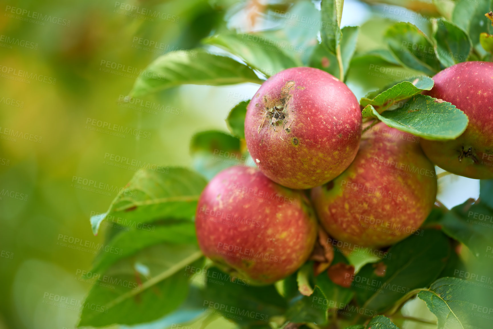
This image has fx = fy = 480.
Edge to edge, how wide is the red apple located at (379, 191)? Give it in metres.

0.066 metres

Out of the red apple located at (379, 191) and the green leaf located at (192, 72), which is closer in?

the red apple

